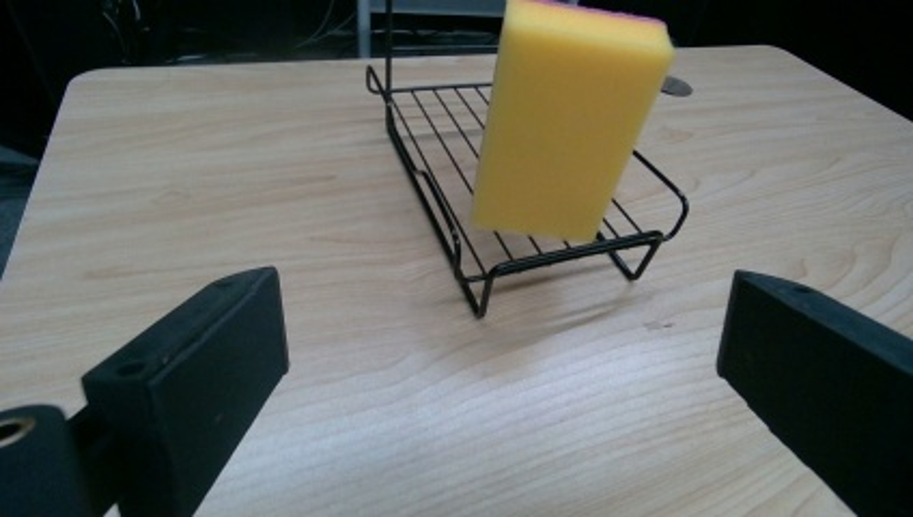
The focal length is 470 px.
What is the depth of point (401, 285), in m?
0.269
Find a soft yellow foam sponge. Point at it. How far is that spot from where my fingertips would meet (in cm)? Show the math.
Where the fingertips would meet: at (496, 289), depth ≈ 11.4 cm
Soft yellow foam sponge: at (584, 59), depth ≈ 18.9 cm
Forward = object depth - fingertip depth = 18.9 - 11.4 = 7.5 cm
Right of the fingertips ≈ 4.2 cm
Down from the fingertips ≈ -8.8 cm
Distance = √(forward² + right² + down²) = √(7.5² + 4.2² + (-8.8)²) = 12.3 cm
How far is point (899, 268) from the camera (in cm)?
34.0
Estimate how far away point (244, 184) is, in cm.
31.0
